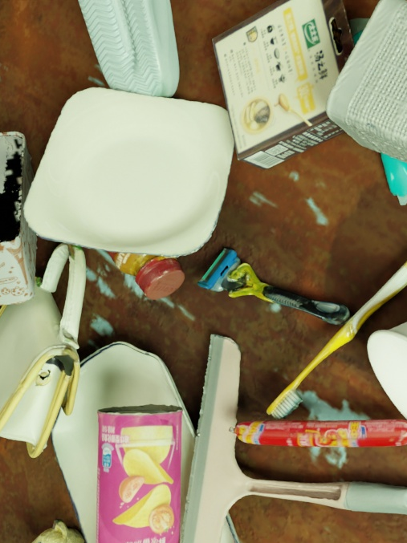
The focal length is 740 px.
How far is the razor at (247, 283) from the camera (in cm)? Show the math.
Edges: (206, 270), (350, 315)
Actual size parallel to the image plane ~ 12.5 cm
Size in the image = sqrt((350 - 206)**2 + (315 - 270)**2) = 151 px
Depth = focal length * actual size / size in the image = 740 * 12.5 / 151 = 61.3 cm
